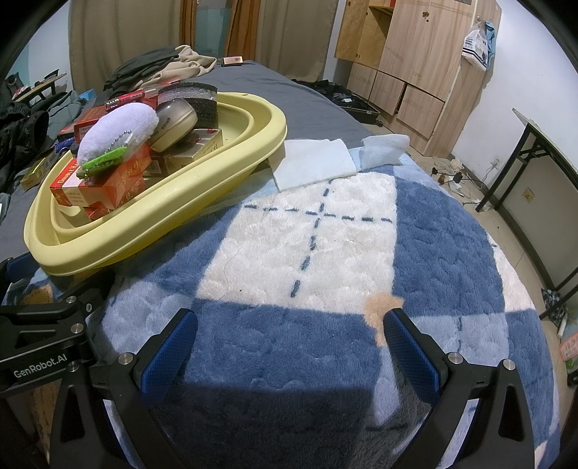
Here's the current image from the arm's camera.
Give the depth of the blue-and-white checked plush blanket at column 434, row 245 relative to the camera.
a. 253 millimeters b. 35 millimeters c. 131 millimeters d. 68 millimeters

c. 131 millimeters

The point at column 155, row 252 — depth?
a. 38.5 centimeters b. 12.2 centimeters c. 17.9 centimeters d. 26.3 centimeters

b. 12.2 centimeters

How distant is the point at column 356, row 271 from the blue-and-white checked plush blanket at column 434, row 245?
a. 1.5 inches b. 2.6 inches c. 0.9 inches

b. 2.6 inches

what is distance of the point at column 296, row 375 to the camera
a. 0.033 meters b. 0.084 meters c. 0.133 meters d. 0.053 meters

b. 0.084 meters

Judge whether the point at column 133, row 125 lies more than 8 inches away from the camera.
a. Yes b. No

b. No

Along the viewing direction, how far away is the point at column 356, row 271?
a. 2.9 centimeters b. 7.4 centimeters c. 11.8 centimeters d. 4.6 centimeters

c. 11.8 centimeters

